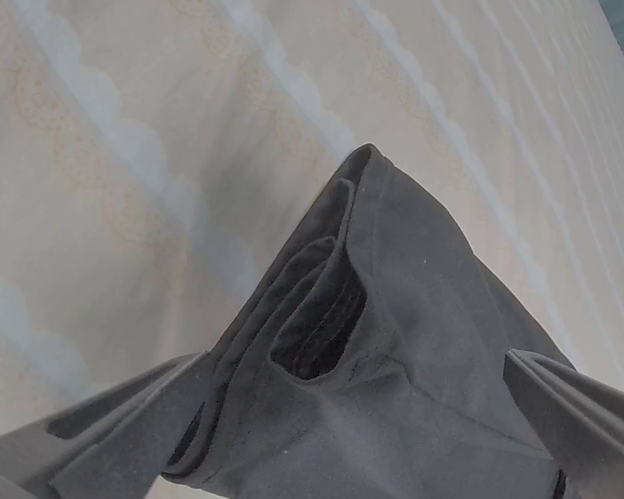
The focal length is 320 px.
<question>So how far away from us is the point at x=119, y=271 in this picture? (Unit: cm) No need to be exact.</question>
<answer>11 cm</answer>
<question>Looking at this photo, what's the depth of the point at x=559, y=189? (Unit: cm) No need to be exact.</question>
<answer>26 cm</answer>
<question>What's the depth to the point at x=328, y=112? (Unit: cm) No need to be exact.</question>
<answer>15 cm</answer>
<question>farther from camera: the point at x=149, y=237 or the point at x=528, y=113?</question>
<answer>the point at x=528, y=113</answer>
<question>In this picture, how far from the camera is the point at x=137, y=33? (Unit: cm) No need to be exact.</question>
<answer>11 cm</answer>
